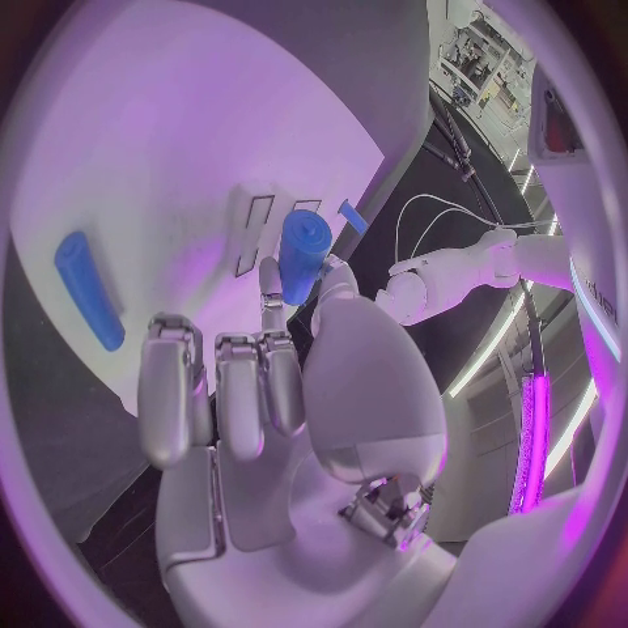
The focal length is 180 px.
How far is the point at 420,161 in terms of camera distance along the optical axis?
0.48 meters

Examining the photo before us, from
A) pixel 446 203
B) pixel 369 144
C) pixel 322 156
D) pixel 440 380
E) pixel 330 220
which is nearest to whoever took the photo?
pixel 322 156

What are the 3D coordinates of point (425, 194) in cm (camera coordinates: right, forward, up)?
(44.5, 51.8, 35.8)

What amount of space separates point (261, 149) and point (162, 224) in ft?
0.20

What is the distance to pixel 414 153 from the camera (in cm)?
41.5

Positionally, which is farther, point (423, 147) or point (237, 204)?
point (423, 147)

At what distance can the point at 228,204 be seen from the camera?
0.293ft

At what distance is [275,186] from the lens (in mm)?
111

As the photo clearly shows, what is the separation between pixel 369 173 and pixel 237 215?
0.24 m

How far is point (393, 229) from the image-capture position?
0.64 metres

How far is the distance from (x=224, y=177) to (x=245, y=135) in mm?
20

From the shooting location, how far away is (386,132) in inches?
7.33

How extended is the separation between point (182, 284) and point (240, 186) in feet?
0.20

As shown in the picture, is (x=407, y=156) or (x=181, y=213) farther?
(x=407, y=156)

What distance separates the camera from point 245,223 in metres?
0.11

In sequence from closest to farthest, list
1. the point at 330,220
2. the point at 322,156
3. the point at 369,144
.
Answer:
1. the point at 322,156
2. the point at 369,144
3. the point at 330,220

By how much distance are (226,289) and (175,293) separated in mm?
53

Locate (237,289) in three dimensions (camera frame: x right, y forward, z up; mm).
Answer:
(-67, 162, 18)

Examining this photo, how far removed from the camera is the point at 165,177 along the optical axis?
0.05 m

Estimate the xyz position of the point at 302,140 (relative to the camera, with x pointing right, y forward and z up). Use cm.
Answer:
(-0.3, 9.9, 9.4)

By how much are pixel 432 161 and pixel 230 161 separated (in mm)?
739

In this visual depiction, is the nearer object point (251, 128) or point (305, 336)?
point (251, 128)

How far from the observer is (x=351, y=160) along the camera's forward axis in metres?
0.17
